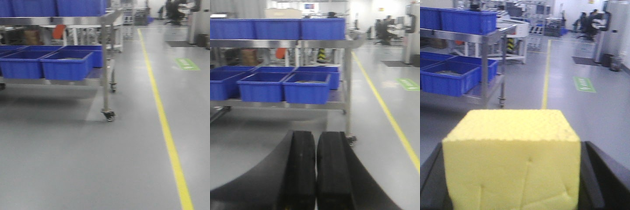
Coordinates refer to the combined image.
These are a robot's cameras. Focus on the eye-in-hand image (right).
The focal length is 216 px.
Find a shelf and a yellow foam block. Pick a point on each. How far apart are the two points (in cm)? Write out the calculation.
Shelf: at (483, 61), depth ≈ 170.2 cm
Yellow foam block: at (512, 162), depth ≈ 7.6 cm
Offset across the image ≈ 39.2 cm
Depth offset = 170.2 - 7.6 = 162.6 cm
Distance = √(offset across the image² + depth offset²) = √(39.2² + 162.6²) = 167.3 cm
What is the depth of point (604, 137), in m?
2.28
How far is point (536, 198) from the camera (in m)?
0.08
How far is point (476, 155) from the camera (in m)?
0.08
